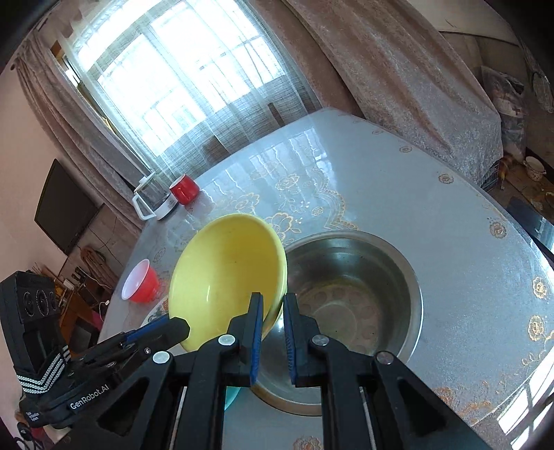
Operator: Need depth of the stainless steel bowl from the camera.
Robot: 7.3 inches
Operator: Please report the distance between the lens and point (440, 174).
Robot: 9.5 inches
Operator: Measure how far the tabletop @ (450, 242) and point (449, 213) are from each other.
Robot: 1.9 inches
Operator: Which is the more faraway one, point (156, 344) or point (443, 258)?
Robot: Point (443, 258)
